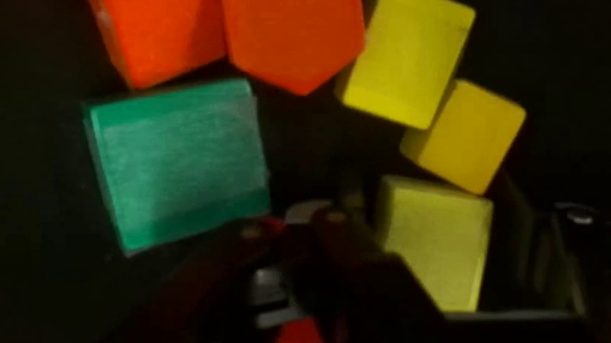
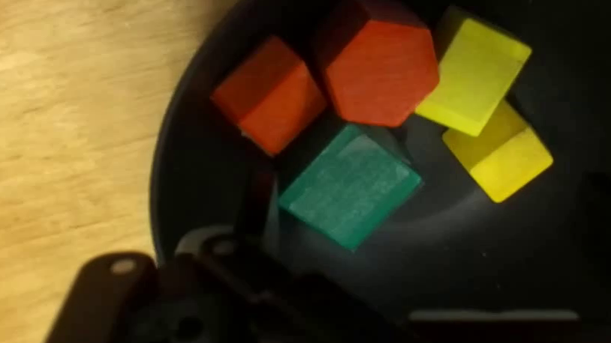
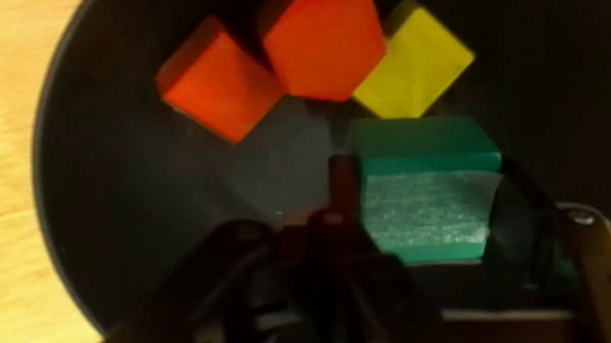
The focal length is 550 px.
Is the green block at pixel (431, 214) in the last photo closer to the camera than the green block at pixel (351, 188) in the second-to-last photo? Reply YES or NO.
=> YES
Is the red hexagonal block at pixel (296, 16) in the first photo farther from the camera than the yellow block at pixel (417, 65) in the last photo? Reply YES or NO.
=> NO
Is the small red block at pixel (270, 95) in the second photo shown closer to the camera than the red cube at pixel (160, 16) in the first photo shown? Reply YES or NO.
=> NO
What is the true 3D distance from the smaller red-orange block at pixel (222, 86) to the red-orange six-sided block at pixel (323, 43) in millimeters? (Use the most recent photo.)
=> 34 mm
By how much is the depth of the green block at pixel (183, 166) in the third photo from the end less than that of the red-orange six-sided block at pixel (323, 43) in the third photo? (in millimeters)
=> 25 mm
